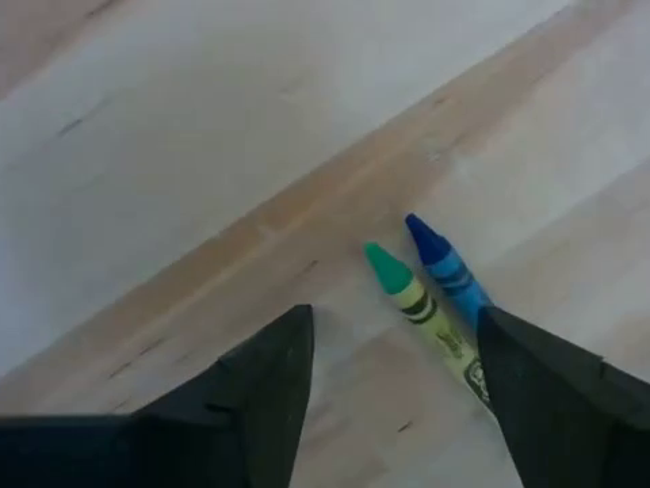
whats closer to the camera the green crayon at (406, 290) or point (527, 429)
Point (527, 429).

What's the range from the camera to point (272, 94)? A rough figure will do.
Roughly 9 centimetres.

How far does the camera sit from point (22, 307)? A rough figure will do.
Roughly 10 centimetres.

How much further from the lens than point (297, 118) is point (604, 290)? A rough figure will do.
Roughly 3 centimetres.

